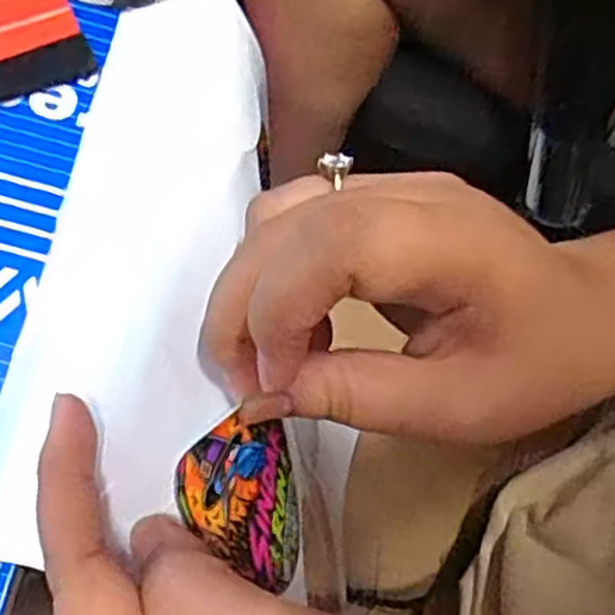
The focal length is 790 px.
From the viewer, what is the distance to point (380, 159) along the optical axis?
2.631 ft

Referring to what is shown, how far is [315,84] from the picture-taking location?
0.692 meters

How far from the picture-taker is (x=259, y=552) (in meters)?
0.214

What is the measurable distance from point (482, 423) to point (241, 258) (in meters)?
0.077

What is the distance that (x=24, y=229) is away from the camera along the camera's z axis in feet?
0.942

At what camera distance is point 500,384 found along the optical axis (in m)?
0.212

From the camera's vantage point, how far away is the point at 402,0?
2.103 feet

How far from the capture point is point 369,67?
68.2 centimetres

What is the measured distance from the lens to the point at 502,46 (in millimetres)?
661

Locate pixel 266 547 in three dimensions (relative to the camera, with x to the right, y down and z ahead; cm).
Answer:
(-1.2, 6.8, 21.8)

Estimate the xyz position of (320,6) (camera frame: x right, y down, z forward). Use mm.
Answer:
(4, -225, 643)

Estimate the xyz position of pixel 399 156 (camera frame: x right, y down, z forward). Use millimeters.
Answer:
(82, -140, 800)

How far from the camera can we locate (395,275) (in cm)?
18.3
